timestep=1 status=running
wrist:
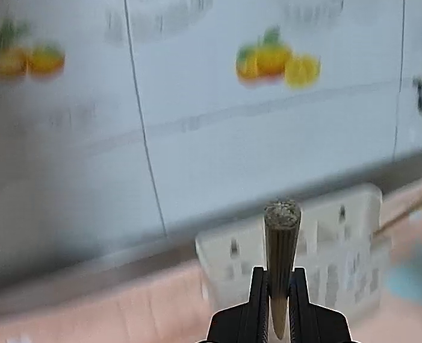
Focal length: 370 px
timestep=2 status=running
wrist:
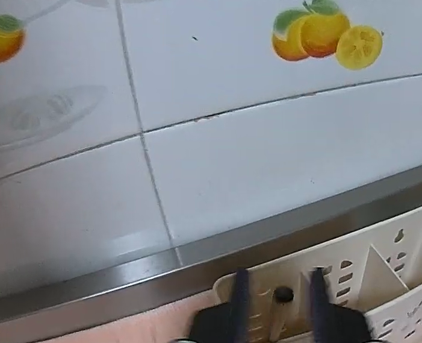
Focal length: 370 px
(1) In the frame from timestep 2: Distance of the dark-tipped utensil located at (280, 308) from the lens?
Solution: I'd estimate 0.270m.
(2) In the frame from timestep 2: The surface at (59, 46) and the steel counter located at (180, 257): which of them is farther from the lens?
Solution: the steel counter located at (180, 257)
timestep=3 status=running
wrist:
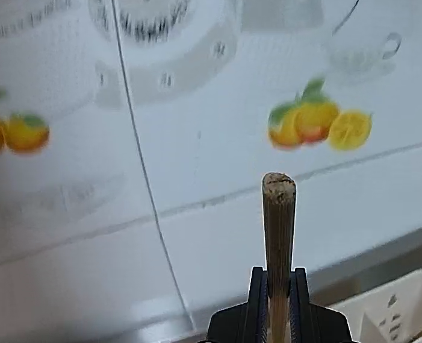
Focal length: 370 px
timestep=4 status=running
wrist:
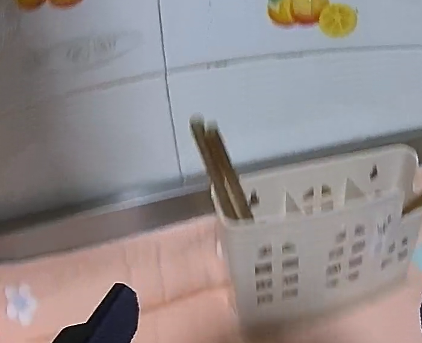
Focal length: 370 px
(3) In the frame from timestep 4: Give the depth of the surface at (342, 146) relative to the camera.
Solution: It's about 0.404m away.
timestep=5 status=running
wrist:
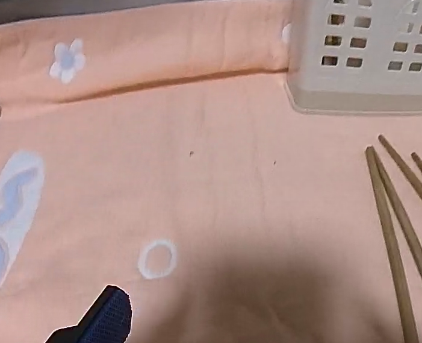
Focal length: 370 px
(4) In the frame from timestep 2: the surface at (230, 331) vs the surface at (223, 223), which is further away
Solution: The surface at (223, 223), it's more distant.
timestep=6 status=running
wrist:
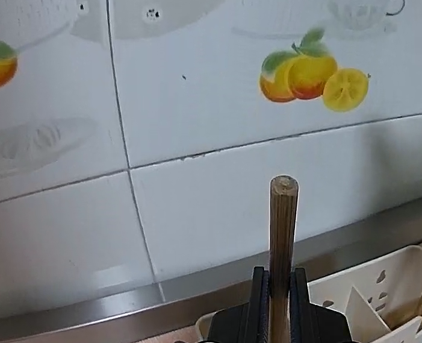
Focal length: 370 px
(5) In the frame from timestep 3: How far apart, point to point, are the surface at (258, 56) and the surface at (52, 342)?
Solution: About 0.316m apart.
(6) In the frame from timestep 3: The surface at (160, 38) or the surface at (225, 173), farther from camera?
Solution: The surface at (225, 173) sits farther back.
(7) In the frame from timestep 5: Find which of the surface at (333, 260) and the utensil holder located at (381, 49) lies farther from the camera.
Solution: the utensil holder located at (381, 49)
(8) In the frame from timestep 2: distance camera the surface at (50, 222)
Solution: 0.267m.
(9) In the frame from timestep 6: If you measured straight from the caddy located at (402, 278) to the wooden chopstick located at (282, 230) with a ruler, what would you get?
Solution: Roughly 0.242m in a straight line.
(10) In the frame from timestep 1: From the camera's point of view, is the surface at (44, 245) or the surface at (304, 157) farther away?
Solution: The surface at (304, 157) is farther.
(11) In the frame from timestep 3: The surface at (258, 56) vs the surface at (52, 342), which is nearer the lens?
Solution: The surface at (258, 56) is nearer.
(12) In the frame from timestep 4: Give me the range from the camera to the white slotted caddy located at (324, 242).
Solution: It's about 0.278m away.
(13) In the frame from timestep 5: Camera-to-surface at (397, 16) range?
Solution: I'd say 0.257m.
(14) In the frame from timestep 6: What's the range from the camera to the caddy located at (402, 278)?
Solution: Close to 0.284m.
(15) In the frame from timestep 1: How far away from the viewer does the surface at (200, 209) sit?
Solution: Close to 0.408m.
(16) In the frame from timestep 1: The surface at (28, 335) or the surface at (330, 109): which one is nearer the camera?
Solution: The surface at (28, 335) is closer.
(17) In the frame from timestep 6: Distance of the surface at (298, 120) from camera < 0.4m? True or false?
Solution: True.
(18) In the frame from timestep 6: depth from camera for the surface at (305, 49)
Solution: The surface at (305, 49) sits about 0.253m away.
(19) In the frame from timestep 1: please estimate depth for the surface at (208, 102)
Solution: It's roughly 0.362m from the lens.
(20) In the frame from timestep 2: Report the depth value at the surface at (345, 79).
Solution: Somewhere near 0.278m.
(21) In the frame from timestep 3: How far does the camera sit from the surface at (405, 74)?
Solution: It's about 0.295m away.
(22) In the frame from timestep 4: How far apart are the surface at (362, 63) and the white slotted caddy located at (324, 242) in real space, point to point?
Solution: Just about 0.209m.
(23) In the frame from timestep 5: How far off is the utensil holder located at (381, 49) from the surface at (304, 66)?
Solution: That's roughly 0.069m.
